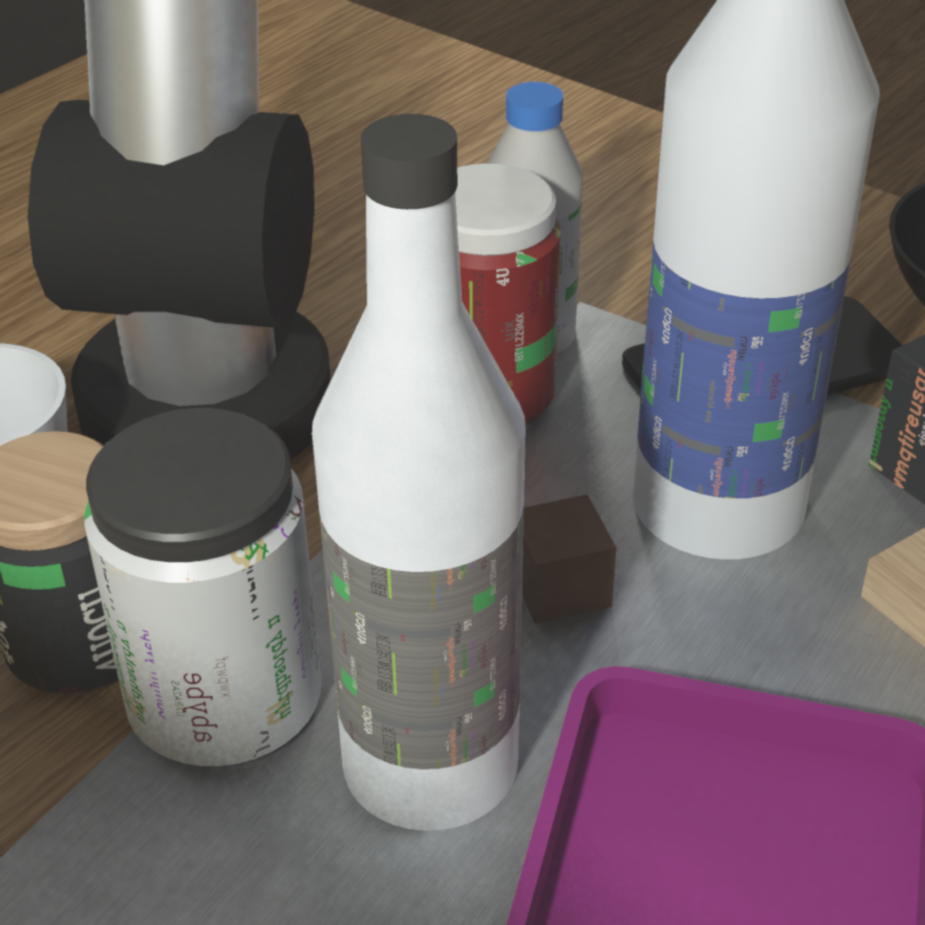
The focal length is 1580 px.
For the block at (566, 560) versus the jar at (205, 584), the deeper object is the block.
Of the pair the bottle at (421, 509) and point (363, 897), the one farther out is point (363, 897).
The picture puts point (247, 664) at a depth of 64.2cm.
